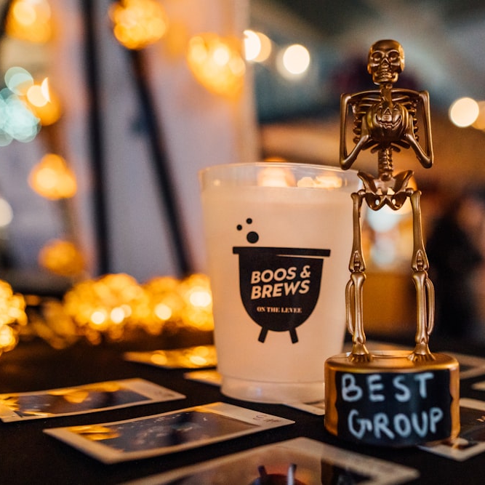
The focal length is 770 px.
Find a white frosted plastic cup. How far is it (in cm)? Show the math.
Position in the image: (278, 273)
Edges: (275, 402), (280, 164)
Size in pixels = √((280 - 275)² + (402 - 164)²) = 238 px
Real size ≈ 11.9 cm
Distance = focal length · real size / size in pixels = 770 · 11.9 / 238 = 38.5 cm
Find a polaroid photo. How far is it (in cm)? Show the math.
Position in the image: (165, 433)
Edges: (43, 430), (289, 419)
Size in pixels = √((289 - 43)² + (430 - 419)²) = 246 px
Real size ≈ 10.6 cm
Distance = focal length · real size / size in pixels = 770 · 10.6 / 246 = 33.2 cm
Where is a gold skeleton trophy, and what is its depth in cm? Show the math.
Position in the image: (389, 374)
Edges: (383, 40), (392, 444)
Size in pixels = √((392 - 383)² + (444 - 40)²) = 404 px
Real size ≈ 18.1 cm
Distance = focal length · real size / size in pixels = 770 · 18.1 / 404 = 34.5 cm
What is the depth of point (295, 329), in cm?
38.0
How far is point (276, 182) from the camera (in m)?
0.383
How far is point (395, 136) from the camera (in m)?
0.355
